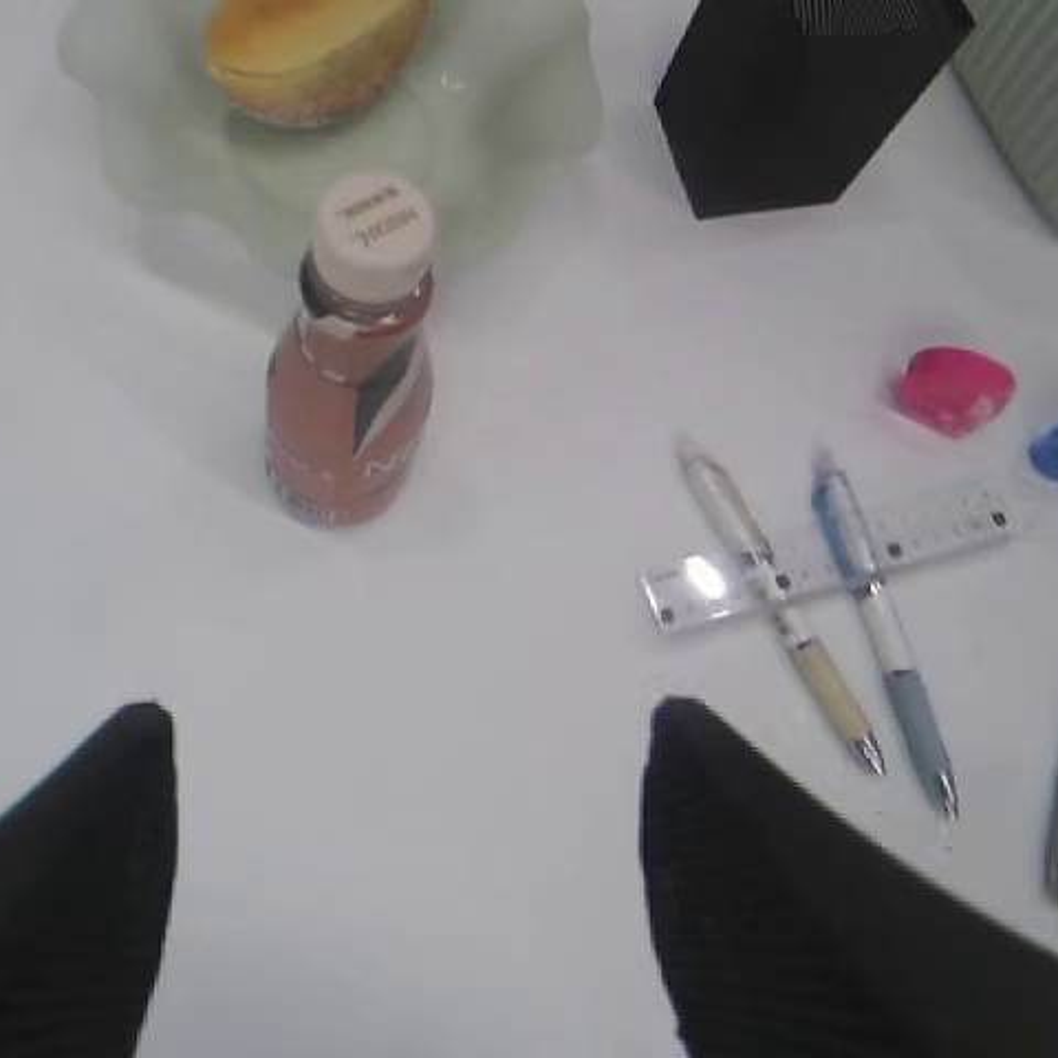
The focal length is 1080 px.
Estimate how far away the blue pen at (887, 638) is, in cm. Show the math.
True size ≈ 14.5 cm
Edges: (817, 458), (956, 816)
Apparent size = √((956 − 817)² + (816 − 458)²) = 384 px
Distance = focal length × true size ÷ apparent size = 1080 × 14.5 ÷ 384 = 40.8 cm
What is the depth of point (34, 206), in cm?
45.8
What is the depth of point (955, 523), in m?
0.447
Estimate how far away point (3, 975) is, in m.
0.073
